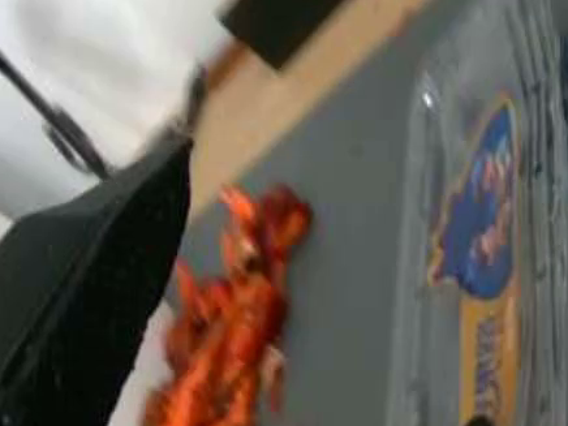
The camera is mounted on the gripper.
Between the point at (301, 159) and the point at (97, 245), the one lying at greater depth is the point at (301, 159).
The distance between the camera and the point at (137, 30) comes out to 0.91 m.
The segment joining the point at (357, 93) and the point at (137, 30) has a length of 0.51 m.
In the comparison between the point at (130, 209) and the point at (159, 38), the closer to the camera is the point at (130, 209).
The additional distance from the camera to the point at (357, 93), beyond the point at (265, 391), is 0.07 m.
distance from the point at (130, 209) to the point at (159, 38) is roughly 0.84 m
